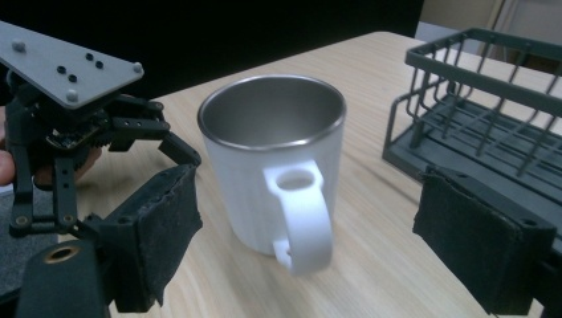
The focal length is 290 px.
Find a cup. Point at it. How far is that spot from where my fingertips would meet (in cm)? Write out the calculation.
Where the fingertips would meet: pixel (303, 175), depth: about 11.2 cm
Cup: pixel (269, 118), depth: about 19.7 cm
Forward = object depth - fingertip depth = 19.7 - 11.2 = 8.5 cm
Right of the fingertips: about -1.6 cm
Down from the fingertips: about -3.4 cm
Straight-line distance = sqrt(forward^2 + right^2 + down^2) = sqrt(8.5^2 + (-1.6)^2 + (-3.4)^2) = 9.3 cm
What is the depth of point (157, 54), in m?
0.82
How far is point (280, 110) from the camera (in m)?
0.20
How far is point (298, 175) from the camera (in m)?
0.14
